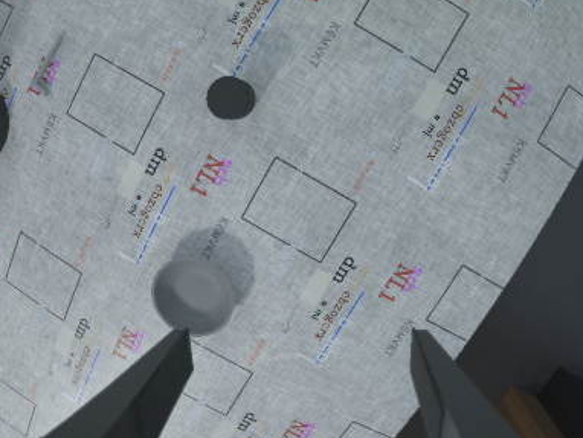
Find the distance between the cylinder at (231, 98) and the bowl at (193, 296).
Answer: About 19.9 cm.
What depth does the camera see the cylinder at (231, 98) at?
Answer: About 39.9 cm.
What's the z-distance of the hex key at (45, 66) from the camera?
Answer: About 43.6 cm.
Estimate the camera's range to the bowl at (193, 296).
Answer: About 47.7 cm.
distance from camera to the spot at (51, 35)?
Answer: About 43.5 cm.
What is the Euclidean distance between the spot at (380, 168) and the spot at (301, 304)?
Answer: About 15.2 cm.
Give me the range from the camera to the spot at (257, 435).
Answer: About 51.3 cm.
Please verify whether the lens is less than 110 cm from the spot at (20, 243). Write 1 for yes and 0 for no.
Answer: 1
